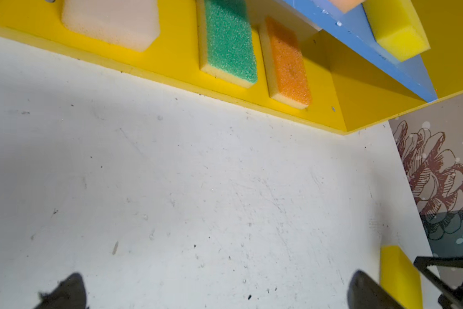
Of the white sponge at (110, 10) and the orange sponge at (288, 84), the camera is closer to the white sponge.
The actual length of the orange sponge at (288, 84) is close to 12.0 cm.
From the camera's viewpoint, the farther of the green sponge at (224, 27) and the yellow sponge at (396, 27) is the green sponge.
